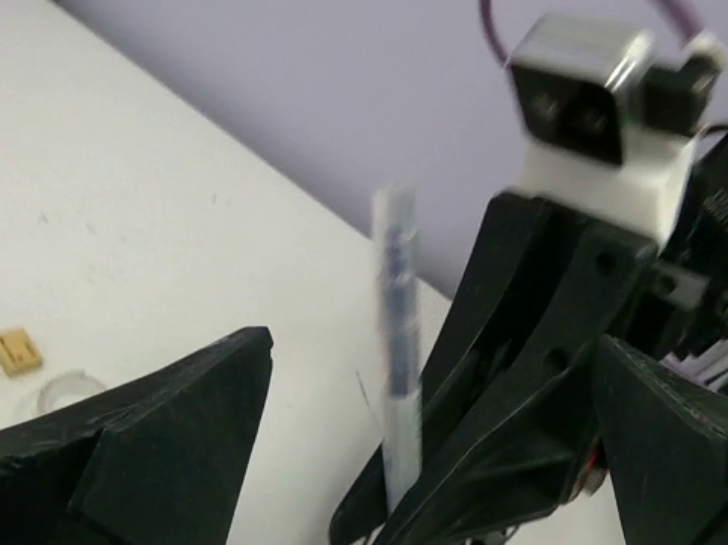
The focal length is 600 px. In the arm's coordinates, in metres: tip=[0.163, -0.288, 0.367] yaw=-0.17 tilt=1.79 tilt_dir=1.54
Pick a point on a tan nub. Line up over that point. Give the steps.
Tan nub: at (14, 351)
Going straight down, the gripper lands at: (408, 368)
Offset right in the image ≈ -0.162 m
Offset up in the image ≈ 0.204 m
Image right, in the arm's axes = (cos(yaw), sin(yaw)) = (cos(-0.17), sin(-0.17)) = (0.986, -0.169)
Image up, in the arm's axes = (-sin(yaw), cos(yaw)) = (0.169, 0.986)
Move = offset right * image right + offset up * image up = -0.162 * (0.986, -0.169) + 0.204 * (0.169, 0.986) = (-0.125, 0.229) m
Goal = tip + move = (0.163, -0.288) + (-0.125, 0.229) = (0.038, -0.059) m
Distance to move = sqrt((-0.125)^2 + 0.229^2) = 0.261 m
Lined up to begin with (within 0.02 m)? 0.261 >= 0.02, so no
